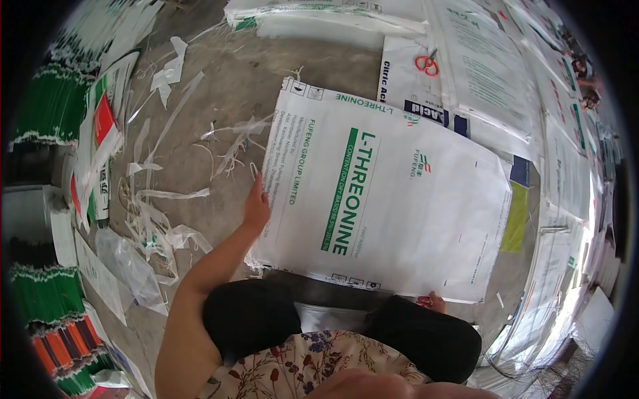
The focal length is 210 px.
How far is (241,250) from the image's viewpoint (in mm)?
444

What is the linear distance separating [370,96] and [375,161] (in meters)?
0.219

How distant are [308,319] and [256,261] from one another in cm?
27.4

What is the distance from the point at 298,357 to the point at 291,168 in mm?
477

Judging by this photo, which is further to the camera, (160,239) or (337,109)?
(160,239)

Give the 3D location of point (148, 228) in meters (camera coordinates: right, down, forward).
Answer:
(-0.675, 0.073, 0.621)

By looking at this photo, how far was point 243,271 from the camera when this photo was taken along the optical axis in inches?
24.95

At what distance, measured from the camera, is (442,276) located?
1.865 ft

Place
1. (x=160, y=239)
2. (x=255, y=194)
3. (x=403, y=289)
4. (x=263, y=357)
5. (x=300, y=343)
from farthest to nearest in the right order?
(x=160, y=239) > (x=403, y=289) > (x=255, y=194) > (x=300, y=343) > (x=263, y=357)

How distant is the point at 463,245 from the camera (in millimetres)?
559

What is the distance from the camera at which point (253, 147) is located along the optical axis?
1.989ft

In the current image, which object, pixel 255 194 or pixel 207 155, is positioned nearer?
pixel 255 194

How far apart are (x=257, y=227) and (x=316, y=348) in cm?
33.8

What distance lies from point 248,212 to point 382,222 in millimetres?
370

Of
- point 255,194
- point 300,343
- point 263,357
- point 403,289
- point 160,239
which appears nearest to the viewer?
point 263,357

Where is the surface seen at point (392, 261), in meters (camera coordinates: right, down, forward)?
(0.233, 0.154, 0.581)

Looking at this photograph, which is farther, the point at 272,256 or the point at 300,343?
the point at 272,256

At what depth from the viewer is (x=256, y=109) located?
613 millimetres

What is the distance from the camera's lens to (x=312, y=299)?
620 millimetres

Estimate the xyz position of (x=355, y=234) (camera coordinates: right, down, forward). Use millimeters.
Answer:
(115, 69, 585)

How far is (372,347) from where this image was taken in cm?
25.6

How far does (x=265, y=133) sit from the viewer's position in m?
0.603

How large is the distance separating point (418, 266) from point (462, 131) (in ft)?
1.585
